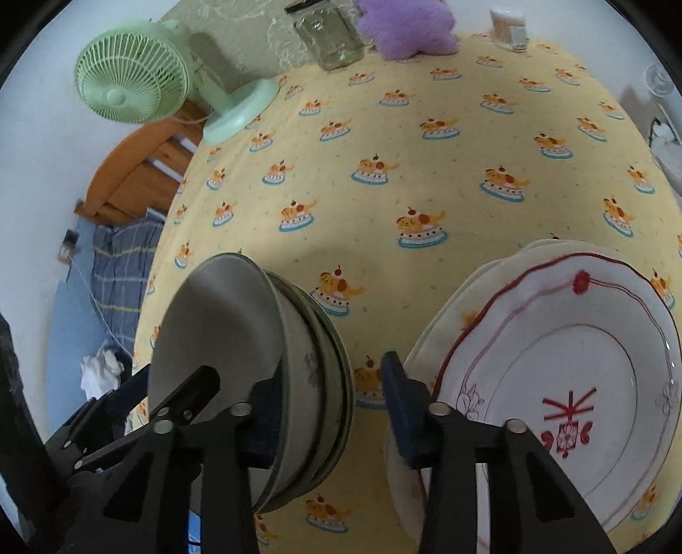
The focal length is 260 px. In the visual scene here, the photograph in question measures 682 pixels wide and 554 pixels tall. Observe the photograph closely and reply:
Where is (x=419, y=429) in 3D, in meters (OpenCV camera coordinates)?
(0.024, 0.047, 0.069)

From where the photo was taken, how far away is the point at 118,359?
2.656ft

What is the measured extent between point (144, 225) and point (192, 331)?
951 mm

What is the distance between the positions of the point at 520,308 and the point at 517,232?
0.277ft

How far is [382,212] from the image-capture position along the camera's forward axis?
0.678 feet

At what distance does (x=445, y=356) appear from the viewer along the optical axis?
115mm

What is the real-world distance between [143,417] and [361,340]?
330 mm

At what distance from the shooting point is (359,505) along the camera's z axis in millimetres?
136

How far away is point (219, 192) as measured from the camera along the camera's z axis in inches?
12.39

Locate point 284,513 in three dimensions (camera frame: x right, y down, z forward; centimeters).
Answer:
(-4.7, 19.7, 15.0)

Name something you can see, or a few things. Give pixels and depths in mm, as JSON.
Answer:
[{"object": "yellow tablecloth", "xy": [383, 191], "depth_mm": 213}]

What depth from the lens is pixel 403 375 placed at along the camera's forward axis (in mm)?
97

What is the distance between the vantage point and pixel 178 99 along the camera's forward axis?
0.269 meters

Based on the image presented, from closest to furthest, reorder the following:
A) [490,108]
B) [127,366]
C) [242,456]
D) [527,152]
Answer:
[242,456]
[527,152]
[490,108]
[127,366]

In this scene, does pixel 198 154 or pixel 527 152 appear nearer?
pixel 527 152

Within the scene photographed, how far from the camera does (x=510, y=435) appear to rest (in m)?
0.059

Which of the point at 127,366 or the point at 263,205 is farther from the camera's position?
the point at 127,366

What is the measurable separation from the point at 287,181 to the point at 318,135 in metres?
0.070
